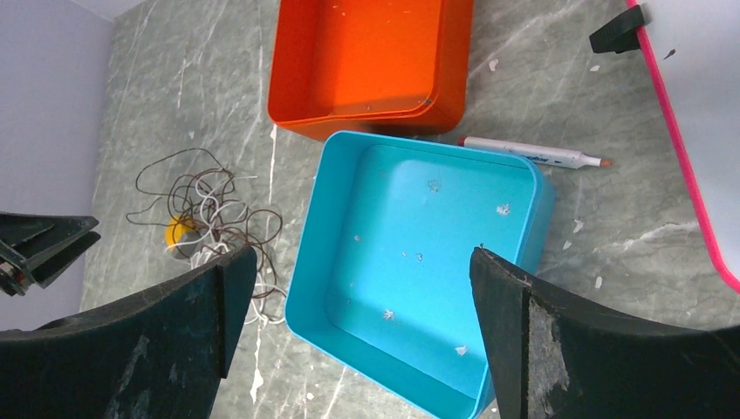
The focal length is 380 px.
### Tell me how far into the scene the blue tray located at column 414, row 200 sits, measured from the camera. Measure in millimeters. Answer in JSON.
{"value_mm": 340}

### With a tolerance of 35 millimetres, is the gripper pointed at the orange bin located at column 368, row 76? Answer in JSON.
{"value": false}

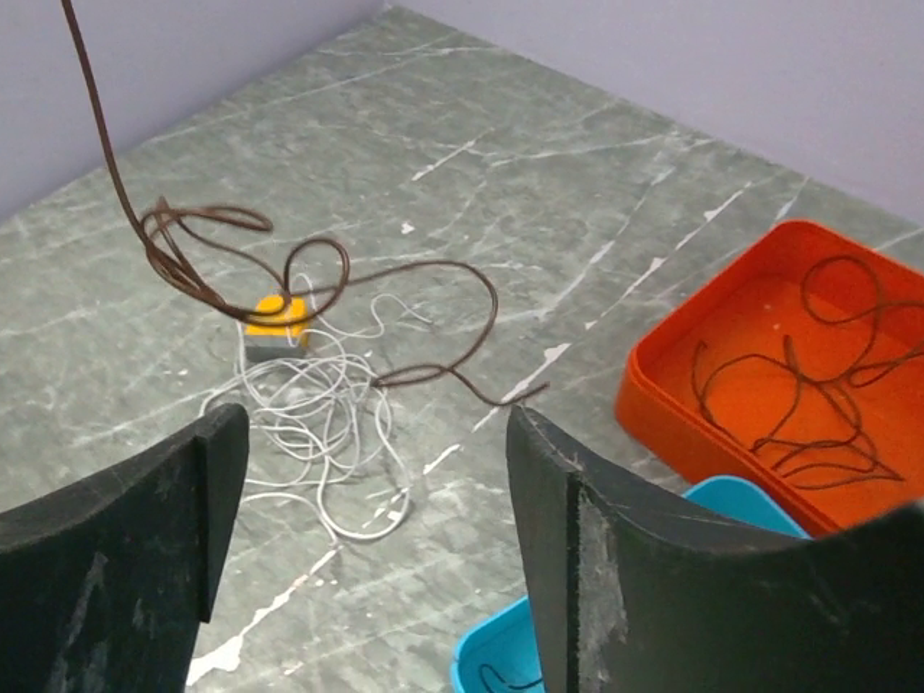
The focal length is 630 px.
### Tell me how far into the scene the teal bin located at column 497, row 667 sits, measured from the camera. Measure in millimeters. Answer in JSON.
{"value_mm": 331}

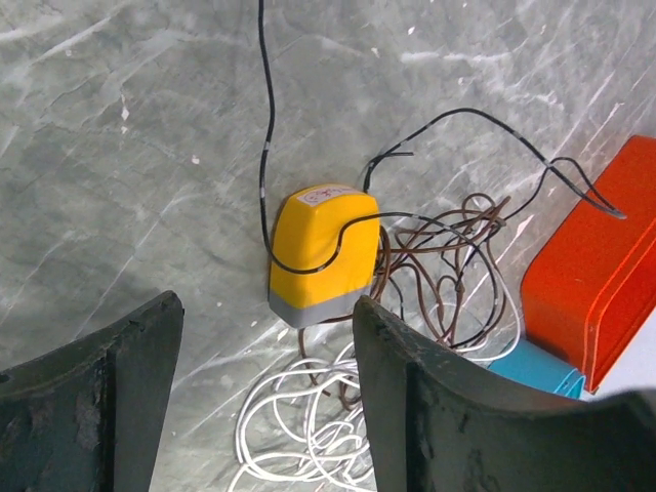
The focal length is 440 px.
### Tell me how far into the scene the orange bin located at column 603, row 271 sits, measured from the camera. Measure in millimeters. Answer in JSON.
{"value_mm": 327}

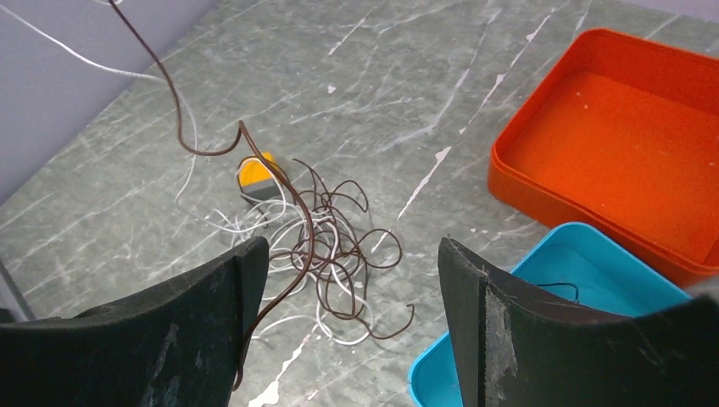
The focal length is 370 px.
### Tell me how far into the scene the orange bin located at column 605, row 160 sits, measured from the camera. Measure in millimeters. Answer in JSON.
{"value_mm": 350}

